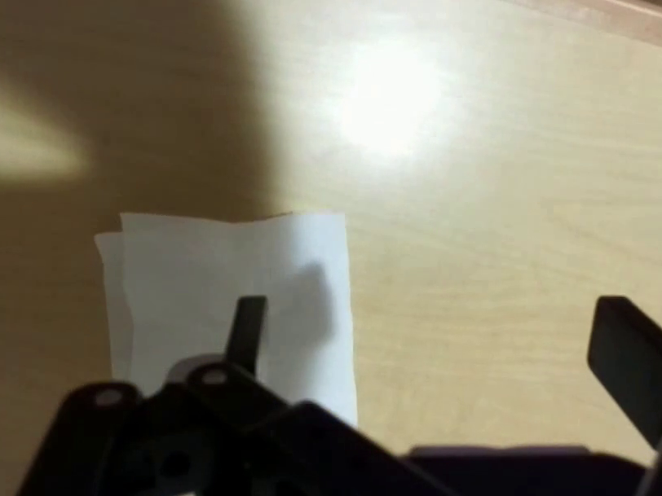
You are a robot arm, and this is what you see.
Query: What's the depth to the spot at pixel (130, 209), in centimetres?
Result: About 32.2 centimetres
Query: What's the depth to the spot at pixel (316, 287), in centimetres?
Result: About 34.4 centimetres
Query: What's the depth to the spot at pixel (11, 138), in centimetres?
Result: About 30.7 centimetres
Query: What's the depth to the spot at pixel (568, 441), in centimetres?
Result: About 38.9 centimetres
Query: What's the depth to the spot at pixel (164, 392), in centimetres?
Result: About 11.8 centimetres
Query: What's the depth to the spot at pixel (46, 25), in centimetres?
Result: About 30.3 centimetres
